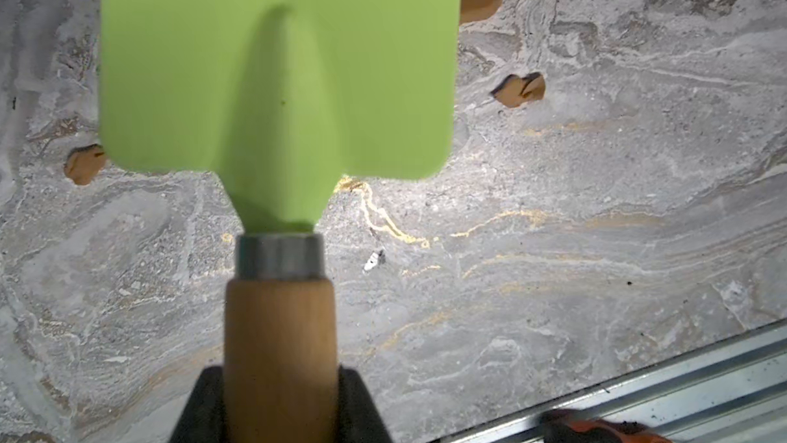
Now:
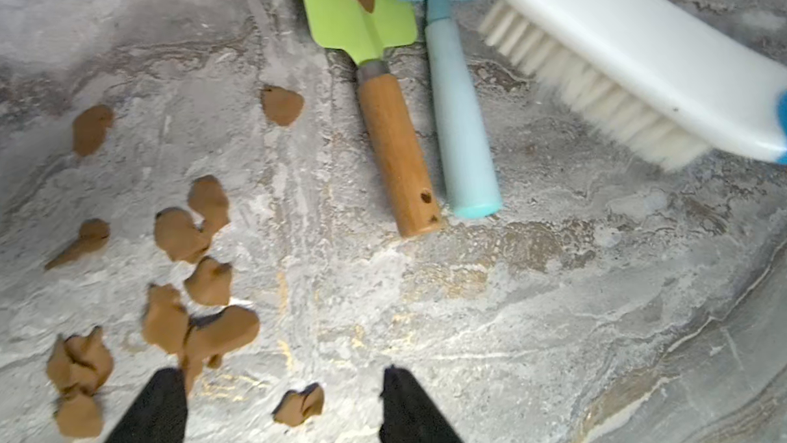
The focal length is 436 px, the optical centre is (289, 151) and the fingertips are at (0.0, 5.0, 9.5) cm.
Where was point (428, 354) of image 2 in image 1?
[651, 67]
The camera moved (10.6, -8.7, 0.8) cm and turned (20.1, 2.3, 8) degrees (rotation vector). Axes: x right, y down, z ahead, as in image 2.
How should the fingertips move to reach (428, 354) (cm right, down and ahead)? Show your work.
In image 1: (651, 67)
Lens distortion: small
Without the rotation = (651, 67) rotated by (-20.1, -2.3, -8) degrees = (611, 175)
Shift in x = 611 − 428 = 183 px
Pixels from centre = 611 − 289 = 322 px
Depth = (focal length × move right − pixels from centre × move ahead) / shift = (436 × 10.6 − 322 × 0.8) / 183 = (4621.6 − 257.6) / 183 = 4364 / 183 = 23.8 cm
Right of the camera ≈ 7.7 cm
Down from the camera ≈ 10.4 cm
From the fingertips = (right, down, depth) − fingertips = (7.7, 10.4, 23.8) − (0.0, 5.0, 9.5) = (7.7, 5.4, 14.3) cm
Is that point where the fingertips would close? no
